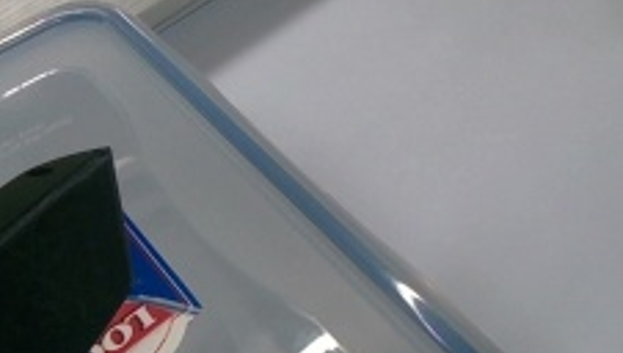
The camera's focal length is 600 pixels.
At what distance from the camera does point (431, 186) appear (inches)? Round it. Measured from the camera, point (431, 186) is 8 inches away.
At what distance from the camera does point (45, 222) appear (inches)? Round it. Measured from the camera, point (45, 222) is 3 inches away.
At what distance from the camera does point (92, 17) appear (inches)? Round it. Measured from the camera, point (92, 17) is 11 inches away.
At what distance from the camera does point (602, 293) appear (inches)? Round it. Measured from the camera, point (602, 293) is 7 inches away.
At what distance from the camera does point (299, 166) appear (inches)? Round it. Measured from the camera, point (299, 166) is 9 inches away.
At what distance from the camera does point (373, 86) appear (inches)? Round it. Measured from the camera, point (373, 86) is 10 inches away.
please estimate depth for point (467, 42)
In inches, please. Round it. From the viewpoint of this photo, point (467, 42) is 10 inches away.
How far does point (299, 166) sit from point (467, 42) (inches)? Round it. The direct distance between point (467, 42) and point (299, 166) works out to 4 inches.
